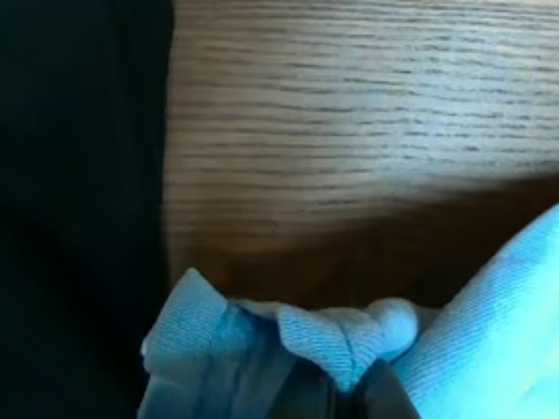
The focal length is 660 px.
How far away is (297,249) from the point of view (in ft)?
0.75

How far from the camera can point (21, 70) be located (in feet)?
0.67

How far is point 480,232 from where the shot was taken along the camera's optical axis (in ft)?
0.74

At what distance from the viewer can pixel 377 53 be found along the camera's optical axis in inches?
8.50

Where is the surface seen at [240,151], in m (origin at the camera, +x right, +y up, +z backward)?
(-0.012, 0.020, -0.223)

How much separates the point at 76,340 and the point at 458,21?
0.16m

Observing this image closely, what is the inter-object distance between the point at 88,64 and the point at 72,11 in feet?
0.05

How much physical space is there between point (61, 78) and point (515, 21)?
0.15m

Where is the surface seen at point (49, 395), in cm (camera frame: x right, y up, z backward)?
(-6.9, -5.6, -21.6)

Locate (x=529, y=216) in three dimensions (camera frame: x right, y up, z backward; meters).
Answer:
(0.087, -0.003, -0.223)

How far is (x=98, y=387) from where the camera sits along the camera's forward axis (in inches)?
8.42

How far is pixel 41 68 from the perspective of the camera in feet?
0.67

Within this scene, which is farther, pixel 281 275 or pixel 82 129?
pixel 281 275

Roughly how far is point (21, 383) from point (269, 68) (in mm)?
125

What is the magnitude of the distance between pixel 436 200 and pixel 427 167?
0.01 m

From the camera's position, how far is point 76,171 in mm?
211

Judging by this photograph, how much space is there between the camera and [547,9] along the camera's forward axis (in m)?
0.21

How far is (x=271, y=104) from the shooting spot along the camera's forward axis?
220mm

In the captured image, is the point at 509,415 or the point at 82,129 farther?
the point at 509,415

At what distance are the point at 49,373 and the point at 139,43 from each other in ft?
0.34
